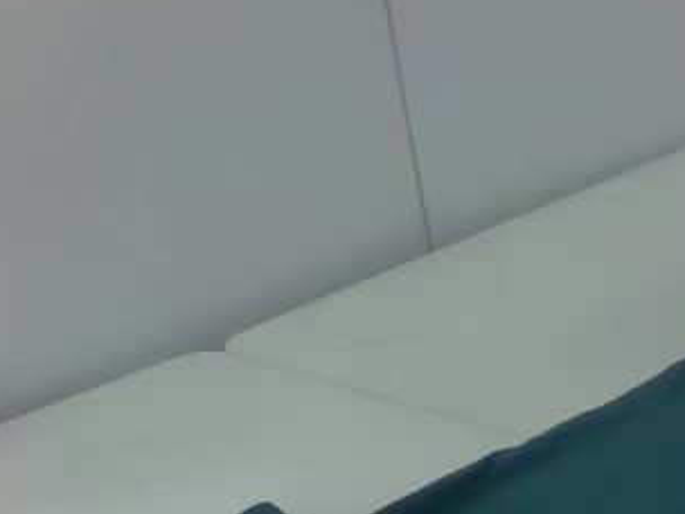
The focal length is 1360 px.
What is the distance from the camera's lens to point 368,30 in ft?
3.241

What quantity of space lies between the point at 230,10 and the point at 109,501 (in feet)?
1.216

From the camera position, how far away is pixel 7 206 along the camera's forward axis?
2.838ft

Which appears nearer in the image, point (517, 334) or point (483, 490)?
point (483, 490)

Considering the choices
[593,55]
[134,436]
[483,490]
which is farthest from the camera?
[593,55]

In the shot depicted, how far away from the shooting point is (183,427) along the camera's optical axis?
788 mm

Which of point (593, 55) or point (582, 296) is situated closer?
point (582, 296)

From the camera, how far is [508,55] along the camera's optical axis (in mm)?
1060

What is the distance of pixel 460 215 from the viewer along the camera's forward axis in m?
1.066

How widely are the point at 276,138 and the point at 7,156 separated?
19.2 cm

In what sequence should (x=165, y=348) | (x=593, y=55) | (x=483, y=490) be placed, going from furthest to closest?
(x=593, y=55) → (x=165, y=348) → (x=483, y=490)

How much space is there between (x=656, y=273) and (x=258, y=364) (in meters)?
0.263

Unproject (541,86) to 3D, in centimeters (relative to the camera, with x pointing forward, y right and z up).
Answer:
(108.5, 15.5, 13.2)

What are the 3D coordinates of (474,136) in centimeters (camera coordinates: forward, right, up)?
(105.9, 10.1, 9.2)

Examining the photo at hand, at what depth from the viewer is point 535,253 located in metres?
0.990

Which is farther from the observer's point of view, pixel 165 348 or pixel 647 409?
pixel 165 348

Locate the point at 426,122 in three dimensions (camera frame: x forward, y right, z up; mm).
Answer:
(1031, 63, 99)

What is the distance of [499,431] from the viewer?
2.250 ft

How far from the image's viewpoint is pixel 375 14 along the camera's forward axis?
0.988m

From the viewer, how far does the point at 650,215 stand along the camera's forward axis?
1.023m

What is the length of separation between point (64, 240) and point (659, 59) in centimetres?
53.1

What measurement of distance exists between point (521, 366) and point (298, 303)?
0.857 feet

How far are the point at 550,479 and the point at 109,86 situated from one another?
1.381 feet
